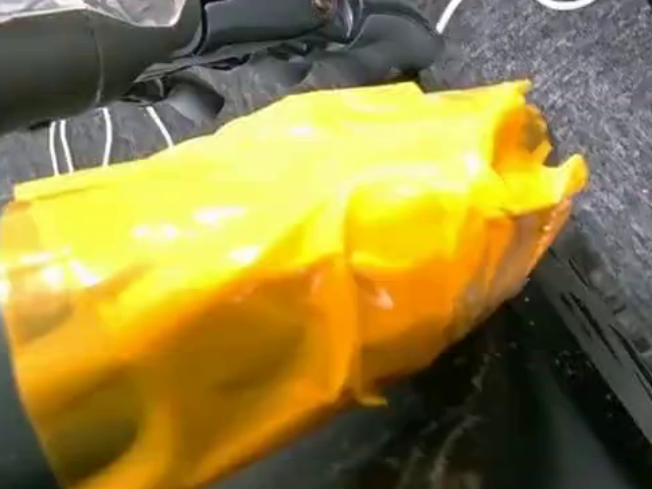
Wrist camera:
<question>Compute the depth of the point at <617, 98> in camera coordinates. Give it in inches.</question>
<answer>20.0 in</answer>
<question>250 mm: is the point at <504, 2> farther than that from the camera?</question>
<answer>Yes</answer>
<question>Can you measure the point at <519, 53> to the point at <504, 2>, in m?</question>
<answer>0.050 m</answer>
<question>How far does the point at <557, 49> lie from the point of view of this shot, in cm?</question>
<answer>52.7 cm</answer>
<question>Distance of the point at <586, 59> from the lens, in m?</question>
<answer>0.518 m</answer>
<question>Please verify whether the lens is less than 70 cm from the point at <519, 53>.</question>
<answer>Yes</answer>
